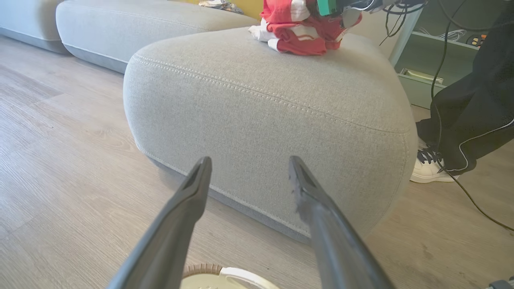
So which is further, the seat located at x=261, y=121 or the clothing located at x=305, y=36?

clothing

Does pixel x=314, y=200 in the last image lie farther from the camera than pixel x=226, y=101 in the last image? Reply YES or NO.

NO

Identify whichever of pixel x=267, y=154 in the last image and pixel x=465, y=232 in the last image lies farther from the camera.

pixel x=465, y=232 in the last image

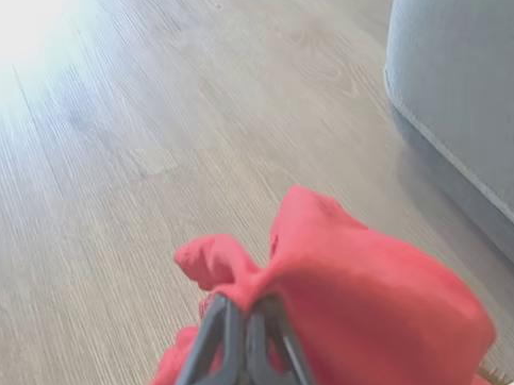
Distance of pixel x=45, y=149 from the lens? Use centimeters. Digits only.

73.2

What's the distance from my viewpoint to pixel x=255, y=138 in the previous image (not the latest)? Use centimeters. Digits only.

30.1

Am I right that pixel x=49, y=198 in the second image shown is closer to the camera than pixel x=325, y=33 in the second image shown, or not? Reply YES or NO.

YES

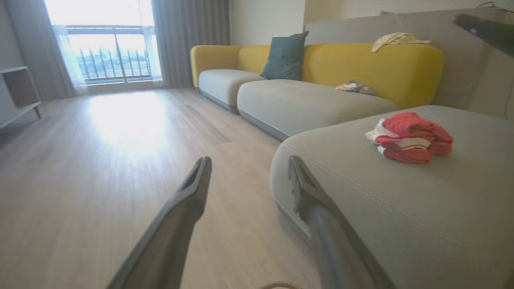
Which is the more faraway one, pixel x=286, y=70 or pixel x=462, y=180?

pixel x=286, y=70

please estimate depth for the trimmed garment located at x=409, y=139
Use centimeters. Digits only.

44.1

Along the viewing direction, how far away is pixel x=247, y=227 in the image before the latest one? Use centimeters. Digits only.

61.9

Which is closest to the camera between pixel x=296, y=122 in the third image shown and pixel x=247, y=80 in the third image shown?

pixel x=296, y=122 in the third image shown

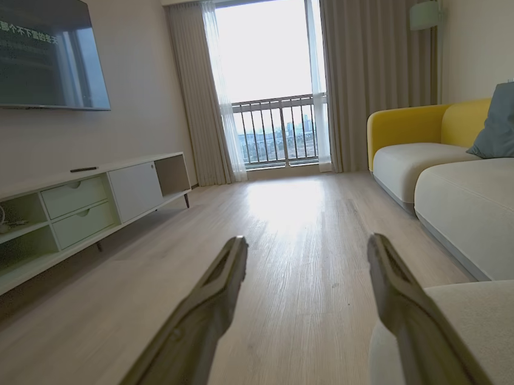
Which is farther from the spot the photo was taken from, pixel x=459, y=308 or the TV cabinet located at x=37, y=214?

TV cabinet located at x=37, y=214

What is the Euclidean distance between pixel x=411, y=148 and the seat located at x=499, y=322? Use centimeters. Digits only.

187.6

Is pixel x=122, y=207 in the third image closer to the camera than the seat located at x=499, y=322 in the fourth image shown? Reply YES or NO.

NO

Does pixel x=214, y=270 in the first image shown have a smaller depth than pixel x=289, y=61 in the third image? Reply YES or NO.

YES

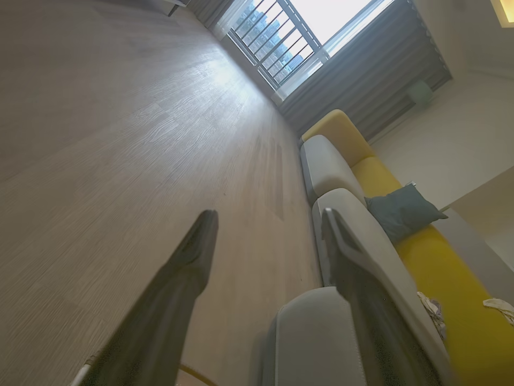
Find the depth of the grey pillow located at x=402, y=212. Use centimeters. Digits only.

182.0

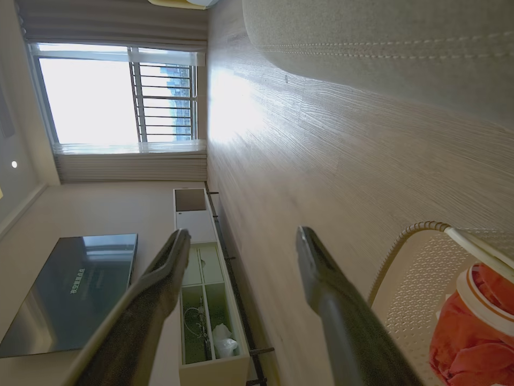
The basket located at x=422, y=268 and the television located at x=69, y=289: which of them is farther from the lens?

television

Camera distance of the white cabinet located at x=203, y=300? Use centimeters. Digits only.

164.1

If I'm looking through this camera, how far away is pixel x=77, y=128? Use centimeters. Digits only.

321.1

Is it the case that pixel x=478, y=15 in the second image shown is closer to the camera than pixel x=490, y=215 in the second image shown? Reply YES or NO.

YES

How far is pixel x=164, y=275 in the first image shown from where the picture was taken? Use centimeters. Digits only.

5.7

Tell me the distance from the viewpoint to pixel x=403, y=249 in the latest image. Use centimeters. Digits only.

38.1

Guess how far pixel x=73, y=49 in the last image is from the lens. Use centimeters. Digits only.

283.7

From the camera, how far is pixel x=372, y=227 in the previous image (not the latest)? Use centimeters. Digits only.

149.9

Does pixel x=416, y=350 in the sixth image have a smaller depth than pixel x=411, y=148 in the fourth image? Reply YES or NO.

YES

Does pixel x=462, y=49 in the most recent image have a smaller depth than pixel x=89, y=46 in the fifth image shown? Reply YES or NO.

YES

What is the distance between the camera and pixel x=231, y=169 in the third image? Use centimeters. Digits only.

109.4

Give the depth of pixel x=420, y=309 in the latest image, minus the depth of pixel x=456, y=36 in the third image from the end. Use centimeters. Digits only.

-202.2

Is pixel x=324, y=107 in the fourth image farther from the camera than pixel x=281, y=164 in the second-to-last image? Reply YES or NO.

YES

